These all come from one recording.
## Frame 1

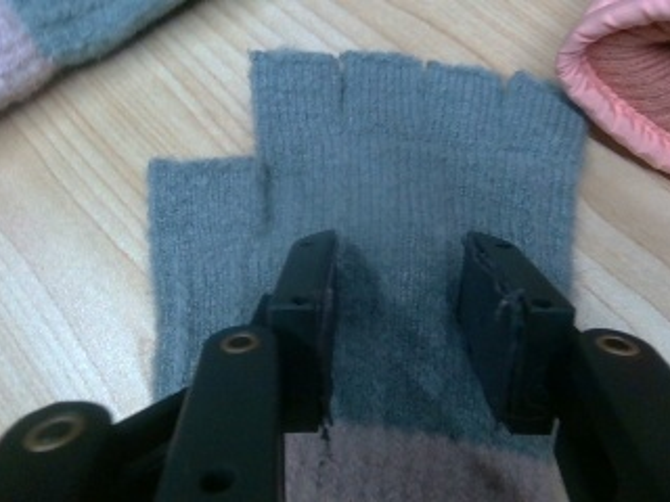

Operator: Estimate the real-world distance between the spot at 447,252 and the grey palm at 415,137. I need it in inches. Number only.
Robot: 1.1
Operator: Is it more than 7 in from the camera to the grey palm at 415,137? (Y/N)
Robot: N
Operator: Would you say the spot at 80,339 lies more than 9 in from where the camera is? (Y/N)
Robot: N
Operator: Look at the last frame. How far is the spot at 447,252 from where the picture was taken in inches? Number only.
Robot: 3.8
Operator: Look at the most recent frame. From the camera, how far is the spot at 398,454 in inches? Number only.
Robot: 3.3
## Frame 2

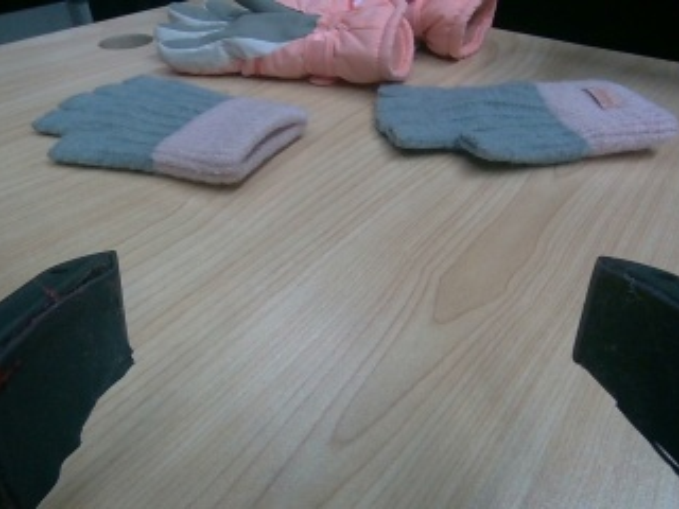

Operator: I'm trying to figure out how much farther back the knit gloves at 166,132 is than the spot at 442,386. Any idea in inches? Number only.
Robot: 4.1
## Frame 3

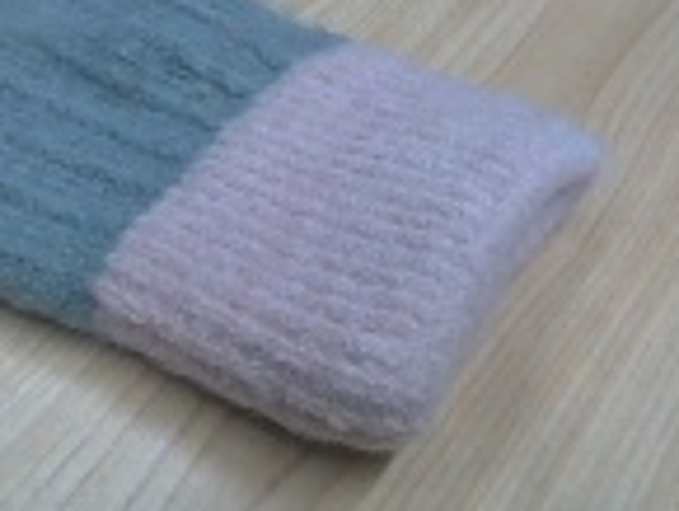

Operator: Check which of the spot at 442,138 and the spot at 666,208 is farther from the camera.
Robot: spot at 666,208
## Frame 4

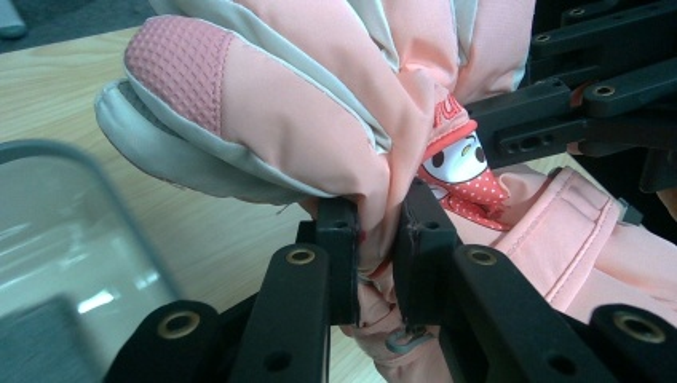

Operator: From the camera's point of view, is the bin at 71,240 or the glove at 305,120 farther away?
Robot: bin
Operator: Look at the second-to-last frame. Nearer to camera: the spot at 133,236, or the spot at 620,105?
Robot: spot at 133,236
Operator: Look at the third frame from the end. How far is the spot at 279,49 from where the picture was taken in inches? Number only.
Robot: 12.7
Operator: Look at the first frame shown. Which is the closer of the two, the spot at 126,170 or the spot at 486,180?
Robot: spot at 486,180
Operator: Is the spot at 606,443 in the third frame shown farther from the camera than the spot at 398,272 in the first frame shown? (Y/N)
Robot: Y
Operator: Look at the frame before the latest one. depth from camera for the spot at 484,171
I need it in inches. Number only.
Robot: 6.5
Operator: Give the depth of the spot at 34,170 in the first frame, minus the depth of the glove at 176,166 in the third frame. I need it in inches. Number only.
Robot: -1.6
